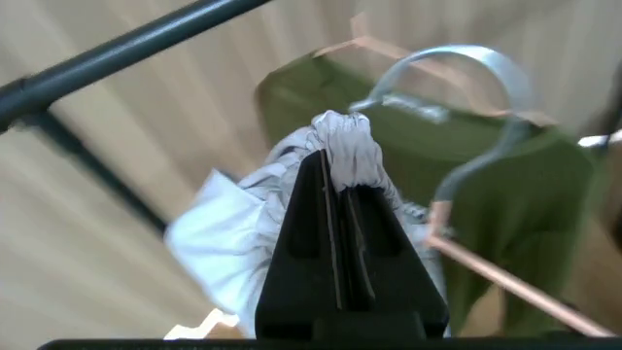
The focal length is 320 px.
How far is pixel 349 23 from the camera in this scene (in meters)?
0.59

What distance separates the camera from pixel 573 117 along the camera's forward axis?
0.91 m

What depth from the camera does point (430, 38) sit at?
63.9cm

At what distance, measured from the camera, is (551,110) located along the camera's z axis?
2.853ft
